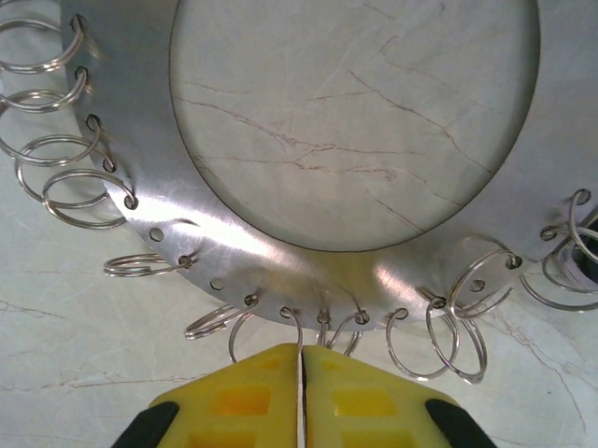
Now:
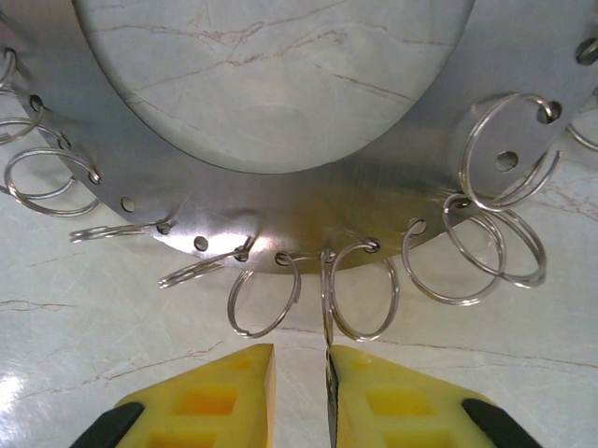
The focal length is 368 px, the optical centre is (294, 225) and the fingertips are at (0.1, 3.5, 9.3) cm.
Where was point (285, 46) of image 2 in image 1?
[346, 168]
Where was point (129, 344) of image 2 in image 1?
[110, 361]
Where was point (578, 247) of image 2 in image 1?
[504, 357]
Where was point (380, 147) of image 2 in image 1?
[393, 253]
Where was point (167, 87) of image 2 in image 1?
[233, 164]
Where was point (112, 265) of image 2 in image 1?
[119, 290]
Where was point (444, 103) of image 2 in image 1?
[448, 238]
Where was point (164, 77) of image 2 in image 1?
[233, 156]
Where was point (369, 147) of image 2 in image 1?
[385, 250]
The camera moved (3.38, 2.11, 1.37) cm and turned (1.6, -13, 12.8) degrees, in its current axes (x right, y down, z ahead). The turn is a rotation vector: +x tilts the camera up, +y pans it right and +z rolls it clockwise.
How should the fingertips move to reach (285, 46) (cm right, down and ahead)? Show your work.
In image 1: (346, 168)
Lens distortion: small
Corrected for the turn = (346, 168) rotated by (-1.6, 13, -12.8) degrees = (420, 155)
Disparity in x = 420 - 285 = 135 px
Pixels from centre = 420 - 294 = 126 px
Depth = (focal length · move right - pixels from centre · move ahead) / disparity = (368 · 3.38 - 126 · 1.37) / 135 = (1243.84 - 172.62) / 135 = 1071.22 / 135 = 7.9 cm
Right of the camera = (x - centre x) · depth / focal length = (285 - 294) · 7.9 / 368 = -0.2 cm
Down from the camera = (y - centre y) · depth / focal length = (46 - 225) · 7.9 / 368 = -3.8 cm
Offset = (right, down, depth) - fingertips = (-0.2, -3.8, 7.9) - (0.1, 3.5, 9.3) = (-0.3, -7.3, -1.4) cm
Between the fingers? no
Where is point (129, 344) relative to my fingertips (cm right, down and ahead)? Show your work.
In image 1: (110, 361)
Lens distortion: small
Corrected for the turn = (110, 361) rotated by (-1.6, 13, -12.8) degrees = (236, 389)
Disparity in x = 236 - 129 = 107 px
Pixels from centre = 236 - 294 = -58 px
Depth = (focal length · move right - pixels from centre · move ahead) / disparity = (368 · 3.38 - (-58) · 1.37) / 107 = (1243.84 - (-79.46)) / 107 = 1323.3 / 107 = 12.4 cm
Right of the camera = (x - centre x) · depth / focal length = (129 - 294) · 12.4 / 368 = -5.6 cm
Down from the camera = (y - centre y) · depth / focal length = (344 - 225) · 12.4 / 368 = 4.0 cm
Offset = (right, down, depth) - fingertips = (-5.6, 4.0, 12.4) - (0.1, 3.5, 9.3) = (-5.7, 0.5, 3.1) cm
Between the fingers? no
